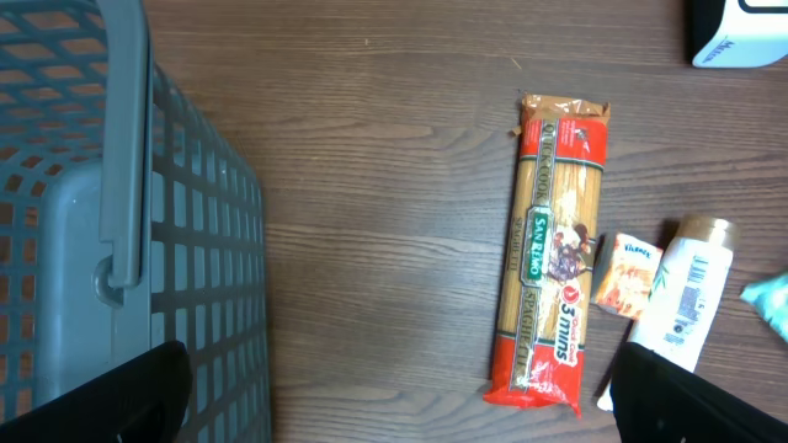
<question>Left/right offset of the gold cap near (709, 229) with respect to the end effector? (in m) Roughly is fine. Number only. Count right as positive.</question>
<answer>0.29</answer>
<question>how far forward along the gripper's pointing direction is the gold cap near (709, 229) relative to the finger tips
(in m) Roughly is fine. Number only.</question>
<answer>0.26</answer>
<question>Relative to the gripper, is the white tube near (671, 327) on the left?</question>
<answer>no</answer>
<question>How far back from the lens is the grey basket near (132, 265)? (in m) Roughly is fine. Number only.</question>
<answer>0.16</answer>
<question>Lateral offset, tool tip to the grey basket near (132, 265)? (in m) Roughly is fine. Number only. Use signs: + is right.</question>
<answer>-0.10</answer>
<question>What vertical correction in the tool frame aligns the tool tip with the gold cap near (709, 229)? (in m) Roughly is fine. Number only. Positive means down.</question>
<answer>0.10</answer>
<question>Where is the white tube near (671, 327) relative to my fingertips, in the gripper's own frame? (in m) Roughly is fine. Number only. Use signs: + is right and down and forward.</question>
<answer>0.26, 0.18, 0.22</answer>
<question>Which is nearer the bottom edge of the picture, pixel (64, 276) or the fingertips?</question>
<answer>the fingertips</answer>
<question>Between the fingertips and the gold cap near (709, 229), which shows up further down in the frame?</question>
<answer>the fingertips</answer>
